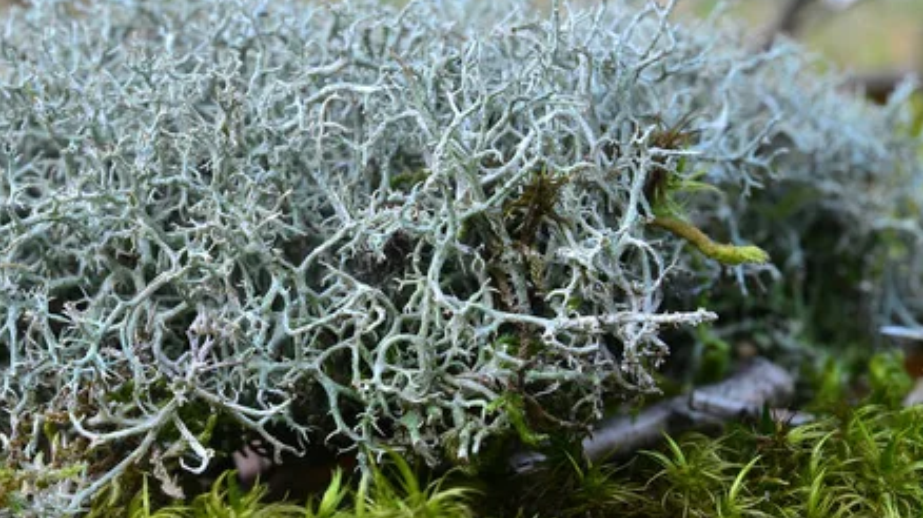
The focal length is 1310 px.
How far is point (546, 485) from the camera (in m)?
0.142
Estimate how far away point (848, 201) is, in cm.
18.2
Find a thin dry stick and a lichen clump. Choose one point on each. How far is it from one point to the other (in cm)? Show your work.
Thin dry stick: pixel (683, 413), depth ≈ 15.8 cm
Lichen clump: pixel (302, 226), depth ≈ 14.8 cm
Offset across the image ≈ 5.1 cm
Depth offset = 15.8 - 14.8 = 1.0 cm
Distance = sqrt(offset across the image^2 + depth offset^2) = sqrt(5.1^2 + 1.0^2) = 5.2 cm
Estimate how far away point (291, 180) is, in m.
0.150
